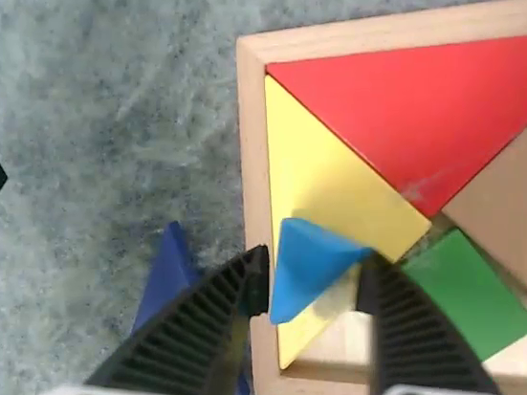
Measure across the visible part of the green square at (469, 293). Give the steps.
True size ≈ 3.8 cm
Opposite edges: (428, 245), (513, 343)
Apparent size = √((513 - 428)² + (343 - 245)²) = 130 px
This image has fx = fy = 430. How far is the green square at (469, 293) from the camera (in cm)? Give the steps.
Distance from the camera = focal length × true size / apparent size = 430 × 3.8 / 130 = 12.6 cm
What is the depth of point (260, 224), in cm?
15.6
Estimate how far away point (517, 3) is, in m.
0.122
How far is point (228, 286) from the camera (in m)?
0.107
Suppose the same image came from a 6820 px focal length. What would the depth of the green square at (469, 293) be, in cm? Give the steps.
Distance from the camera = focal length × true size / apparent size = 6820 × 3.8 / 130 = 199.4 cm
